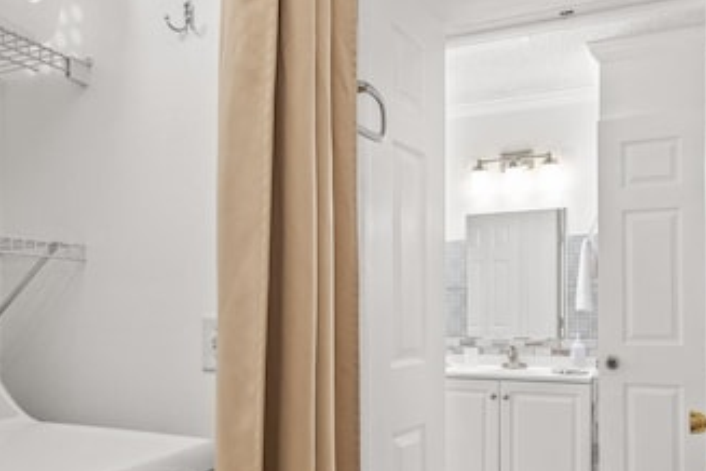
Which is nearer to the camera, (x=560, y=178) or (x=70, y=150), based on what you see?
(x=70, y=150)

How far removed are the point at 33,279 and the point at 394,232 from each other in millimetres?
910

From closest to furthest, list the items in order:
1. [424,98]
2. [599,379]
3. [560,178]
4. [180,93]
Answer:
[180,93] → [424,98] → [599,379] → [560,178]

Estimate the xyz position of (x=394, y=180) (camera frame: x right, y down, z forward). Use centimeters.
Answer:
(13, -15, 168)

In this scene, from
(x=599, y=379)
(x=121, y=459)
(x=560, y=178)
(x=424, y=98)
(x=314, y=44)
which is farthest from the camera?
(x=560, y=178)

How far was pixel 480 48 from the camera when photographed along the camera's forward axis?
10.8 ft

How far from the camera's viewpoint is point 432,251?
1875mm

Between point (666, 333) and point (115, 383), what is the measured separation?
2344 millimetres

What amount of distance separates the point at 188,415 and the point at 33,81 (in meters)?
0.91

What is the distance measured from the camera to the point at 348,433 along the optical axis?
1.23 m

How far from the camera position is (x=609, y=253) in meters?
2.76

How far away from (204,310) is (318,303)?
1.03ft

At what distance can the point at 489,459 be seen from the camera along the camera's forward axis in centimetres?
312

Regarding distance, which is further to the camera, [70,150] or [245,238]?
[70,150]

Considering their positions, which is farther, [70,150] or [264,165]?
[70,150]

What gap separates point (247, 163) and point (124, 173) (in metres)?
0.52

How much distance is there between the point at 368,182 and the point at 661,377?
75.5 inches

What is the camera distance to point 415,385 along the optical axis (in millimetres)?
1693

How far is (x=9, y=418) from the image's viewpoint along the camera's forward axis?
126cm

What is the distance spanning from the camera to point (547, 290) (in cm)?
367

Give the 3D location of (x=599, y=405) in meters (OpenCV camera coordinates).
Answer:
(1.25, 0.86, 2.75)

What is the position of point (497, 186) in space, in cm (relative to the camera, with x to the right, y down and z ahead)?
(100, -32, 397)

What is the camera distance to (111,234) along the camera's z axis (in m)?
1.46
